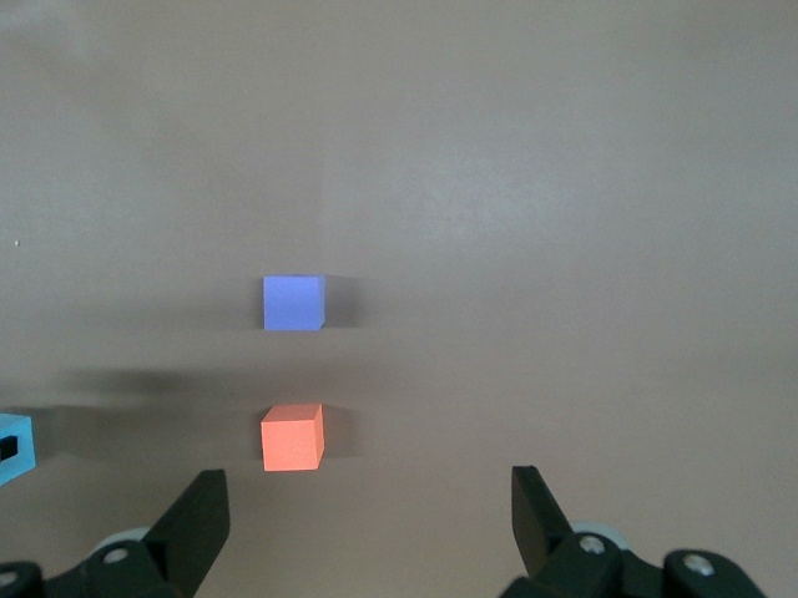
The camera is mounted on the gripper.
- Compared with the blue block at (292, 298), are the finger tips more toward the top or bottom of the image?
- bottom
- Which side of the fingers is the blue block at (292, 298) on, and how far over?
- 4.2 inches to the left
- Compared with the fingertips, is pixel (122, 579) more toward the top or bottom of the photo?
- bottom
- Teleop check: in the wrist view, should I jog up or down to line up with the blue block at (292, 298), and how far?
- 0.8 inches up
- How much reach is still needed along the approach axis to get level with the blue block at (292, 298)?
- ~14.6 inches
